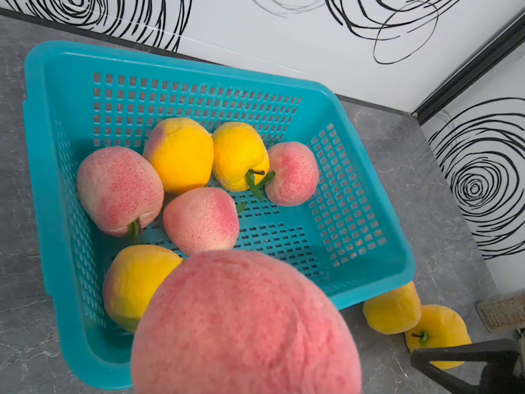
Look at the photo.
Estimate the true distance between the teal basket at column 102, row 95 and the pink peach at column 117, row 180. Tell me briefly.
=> About 91 mm, straight-line.
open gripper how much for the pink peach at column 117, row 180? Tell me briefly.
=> Approximately 66 mm.
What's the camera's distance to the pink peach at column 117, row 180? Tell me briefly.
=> Maybe 261 mm.
